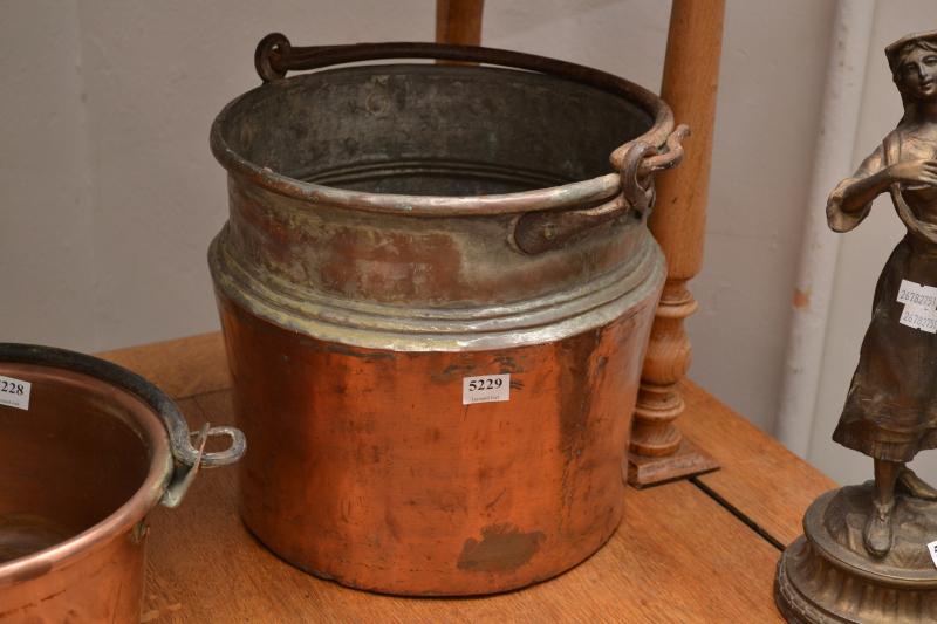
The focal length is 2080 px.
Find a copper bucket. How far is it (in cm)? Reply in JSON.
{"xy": [438, 307], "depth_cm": 138.4}
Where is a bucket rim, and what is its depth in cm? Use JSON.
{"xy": [459, 201], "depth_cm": 133.5}
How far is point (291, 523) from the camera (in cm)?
148.3
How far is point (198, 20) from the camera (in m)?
1.98
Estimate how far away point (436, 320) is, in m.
1.38
